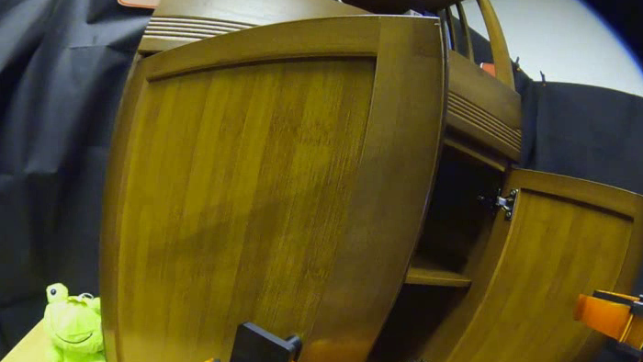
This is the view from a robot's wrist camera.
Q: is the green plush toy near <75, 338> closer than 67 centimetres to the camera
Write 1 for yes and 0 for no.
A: 1
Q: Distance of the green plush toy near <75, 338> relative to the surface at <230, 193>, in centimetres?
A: roughly 43.2 centimetres
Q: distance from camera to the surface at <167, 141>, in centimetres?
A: roughly 18.8 centimetres
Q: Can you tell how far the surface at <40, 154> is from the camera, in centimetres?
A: roughly 41.4 centimetres
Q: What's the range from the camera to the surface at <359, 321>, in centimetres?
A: roughly 11.3 centimetres
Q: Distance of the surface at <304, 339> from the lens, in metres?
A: roughly 0.121 metres
